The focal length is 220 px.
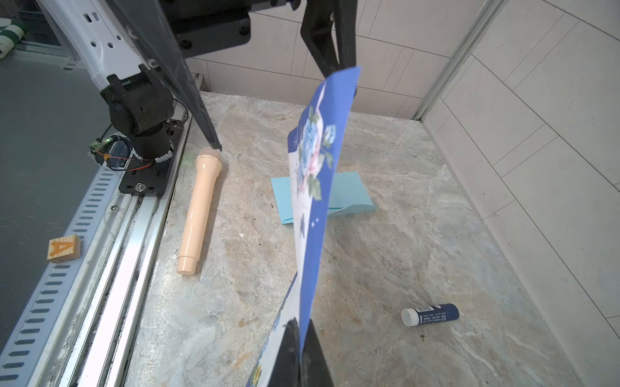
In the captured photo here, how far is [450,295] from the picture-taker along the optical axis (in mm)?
417

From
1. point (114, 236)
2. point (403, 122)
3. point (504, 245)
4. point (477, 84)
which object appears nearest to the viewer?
point (114, 236)

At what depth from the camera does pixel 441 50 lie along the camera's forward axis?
2.095 ft

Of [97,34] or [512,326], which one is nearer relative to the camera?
[97,34]

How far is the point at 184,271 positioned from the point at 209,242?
0.064 metres

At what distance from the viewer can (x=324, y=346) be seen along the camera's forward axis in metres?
0.329

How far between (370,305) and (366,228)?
5.71 inches

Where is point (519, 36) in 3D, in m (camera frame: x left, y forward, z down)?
(-0.516, 0.511, -0.377)

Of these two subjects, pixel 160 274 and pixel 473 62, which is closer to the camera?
pixel 160 274

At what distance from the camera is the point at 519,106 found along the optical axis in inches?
19.88

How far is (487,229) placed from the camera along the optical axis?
554 millimetres

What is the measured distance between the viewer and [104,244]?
343 millimetres

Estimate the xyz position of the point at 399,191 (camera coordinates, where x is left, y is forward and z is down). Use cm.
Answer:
(-25.0, 54.2, -3.8)

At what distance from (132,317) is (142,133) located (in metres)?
0.279

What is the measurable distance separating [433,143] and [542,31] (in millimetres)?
293

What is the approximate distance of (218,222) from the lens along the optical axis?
40.3cm

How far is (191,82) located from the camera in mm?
104

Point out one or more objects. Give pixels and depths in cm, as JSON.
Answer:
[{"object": "counter", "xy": [402, 251], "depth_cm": 45.0}, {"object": "light blue envelope", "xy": [349, 194], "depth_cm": 50.3}]
